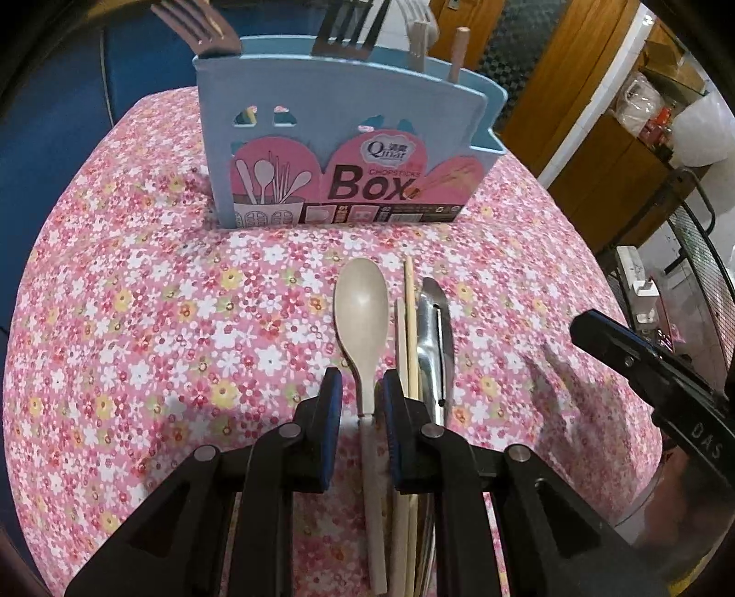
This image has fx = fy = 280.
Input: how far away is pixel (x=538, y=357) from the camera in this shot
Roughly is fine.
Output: 6in.
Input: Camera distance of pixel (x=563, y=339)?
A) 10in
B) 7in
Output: B)
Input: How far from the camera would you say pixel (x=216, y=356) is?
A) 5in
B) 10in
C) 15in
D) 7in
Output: A)
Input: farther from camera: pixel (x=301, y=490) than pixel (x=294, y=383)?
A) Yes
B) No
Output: B)
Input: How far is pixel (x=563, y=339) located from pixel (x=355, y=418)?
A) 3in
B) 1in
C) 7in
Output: C)
